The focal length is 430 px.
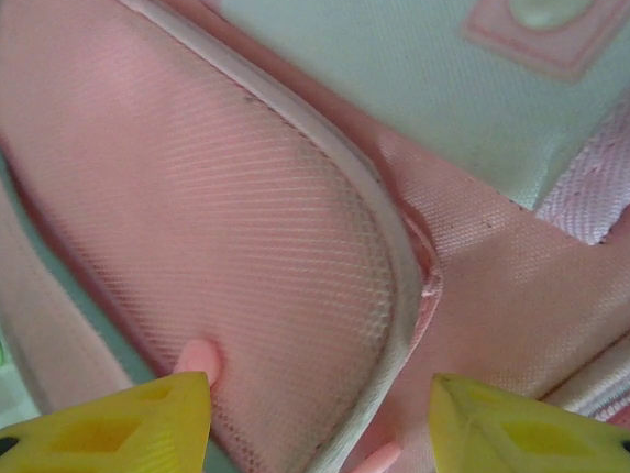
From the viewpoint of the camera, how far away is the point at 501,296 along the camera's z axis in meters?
0.094

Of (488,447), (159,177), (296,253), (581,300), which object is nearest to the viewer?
(488,447)

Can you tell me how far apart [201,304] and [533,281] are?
0.090m

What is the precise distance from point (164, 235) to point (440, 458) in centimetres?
10.0

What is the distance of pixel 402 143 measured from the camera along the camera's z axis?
0.325 ft

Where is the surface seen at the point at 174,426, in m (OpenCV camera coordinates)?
(-0.024, 0.032, 0.073)

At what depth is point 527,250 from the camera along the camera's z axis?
89 millimetres

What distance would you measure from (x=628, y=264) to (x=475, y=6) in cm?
5.7

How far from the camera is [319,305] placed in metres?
0.103

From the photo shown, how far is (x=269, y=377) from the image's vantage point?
0.378 feet

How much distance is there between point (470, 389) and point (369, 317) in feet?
0.080

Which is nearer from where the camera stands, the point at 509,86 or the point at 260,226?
the point at 509,86

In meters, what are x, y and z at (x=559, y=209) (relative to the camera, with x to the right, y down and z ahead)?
(0.046, -0.005, 0.081)

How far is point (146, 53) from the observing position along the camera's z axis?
13.0cm

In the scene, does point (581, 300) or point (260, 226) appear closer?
point (581, 300)

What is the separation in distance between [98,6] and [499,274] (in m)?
0.151

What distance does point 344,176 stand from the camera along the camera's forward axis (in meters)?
0.095

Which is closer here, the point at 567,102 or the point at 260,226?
the point at 567,102

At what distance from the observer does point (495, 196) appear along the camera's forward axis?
91mm

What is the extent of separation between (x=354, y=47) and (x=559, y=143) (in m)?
0.048

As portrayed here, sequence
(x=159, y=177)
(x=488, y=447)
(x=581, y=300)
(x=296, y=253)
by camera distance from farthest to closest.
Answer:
(x=159, y=177), (x=296, y=253), (x=581, y=300), (x=488, y=447)

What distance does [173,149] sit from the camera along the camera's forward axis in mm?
128

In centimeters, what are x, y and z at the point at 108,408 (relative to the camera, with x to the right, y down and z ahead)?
(-3.5, 3.0, 7.3)
